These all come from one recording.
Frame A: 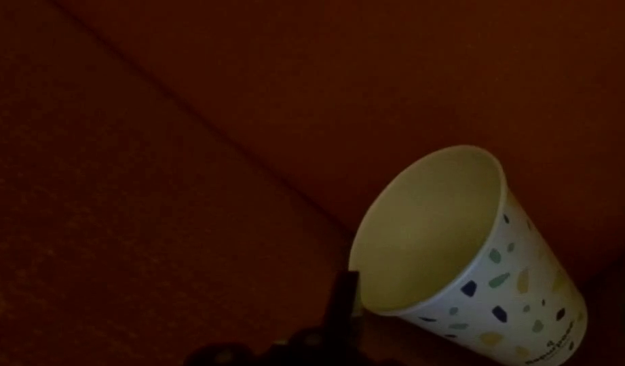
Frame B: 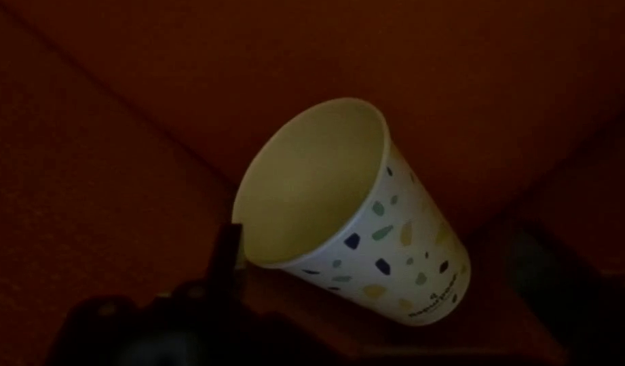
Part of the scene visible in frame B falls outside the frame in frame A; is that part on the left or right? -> Right.
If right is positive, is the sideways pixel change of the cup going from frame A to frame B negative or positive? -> Negative.
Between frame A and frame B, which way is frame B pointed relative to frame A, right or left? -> Right.
